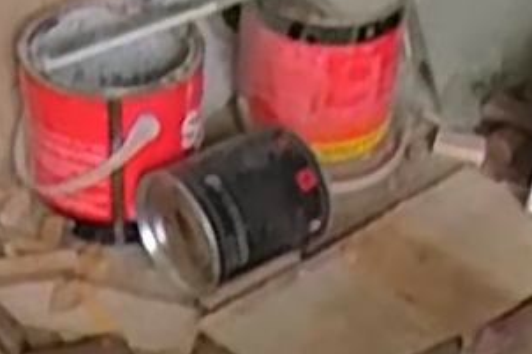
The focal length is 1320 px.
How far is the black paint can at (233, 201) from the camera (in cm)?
109.8
